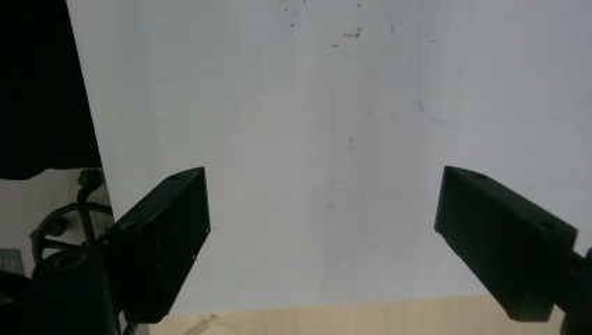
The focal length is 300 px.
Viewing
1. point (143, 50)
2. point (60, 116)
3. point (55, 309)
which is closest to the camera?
point (55, 309)

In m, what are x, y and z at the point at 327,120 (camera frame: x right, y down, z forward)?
(0.030, -0.043, 0.285)

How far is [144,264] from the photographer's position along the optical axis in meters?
0.067

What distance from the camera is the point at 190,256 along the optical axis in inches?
3.48

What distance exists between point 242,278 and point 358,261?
0.125 meters

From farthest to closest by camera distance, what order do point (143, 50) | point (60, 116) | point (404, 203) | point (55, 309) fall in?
point (60, 116), point (404, 203), point (143, 50), point (55, 309)

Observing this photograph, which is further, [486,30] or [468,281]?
[468,281]

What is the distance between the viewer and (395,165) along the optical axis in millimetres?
299

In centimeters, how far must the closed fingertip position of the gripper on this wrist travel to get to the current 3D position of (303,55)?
18.9

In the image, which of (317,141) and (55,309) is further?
(317,141)

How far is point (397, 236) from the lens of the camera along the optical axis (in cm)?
31.9

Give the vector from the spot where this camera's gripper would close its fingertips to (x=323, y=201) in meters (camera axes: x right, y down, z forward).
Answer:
(0.019, 0.028, 0.193)

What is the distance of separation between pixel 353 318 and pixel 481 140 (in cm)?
24.7

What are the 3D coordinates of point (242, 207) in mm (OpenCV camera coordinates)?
(-53, 40, 303)

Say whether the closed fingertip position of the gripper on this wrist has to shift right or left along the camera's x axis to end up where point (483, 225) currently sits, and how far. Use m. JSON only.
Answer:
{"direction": "right", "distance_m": 0.043}

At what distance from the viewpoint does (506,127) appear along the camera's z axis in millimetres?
294

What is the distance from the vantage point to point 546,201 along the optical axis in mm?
316

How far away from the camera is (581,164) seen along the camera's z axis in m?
0.307

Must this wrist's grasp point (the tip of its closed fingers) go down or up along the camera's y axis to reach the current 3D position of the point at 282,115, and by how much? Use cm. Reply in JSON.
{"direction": "up", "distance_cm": 5.5}

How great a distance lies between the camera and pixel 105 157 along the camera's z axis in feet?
0.935

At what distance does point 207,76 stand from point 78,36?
4.39 inches

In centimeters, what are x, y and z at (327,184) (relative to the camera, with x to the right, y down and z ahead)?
(3.2, 1.8, 30.1)

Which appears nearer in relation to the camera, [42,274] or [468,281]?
[42,274]

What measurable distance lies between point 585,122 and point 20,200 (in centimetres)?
134.1

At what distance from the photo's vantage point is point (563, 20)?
0.270 m

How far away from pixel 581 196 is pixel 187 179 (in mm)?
402

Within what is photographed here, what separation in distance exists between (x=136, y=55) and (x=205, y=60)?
0.060 metres
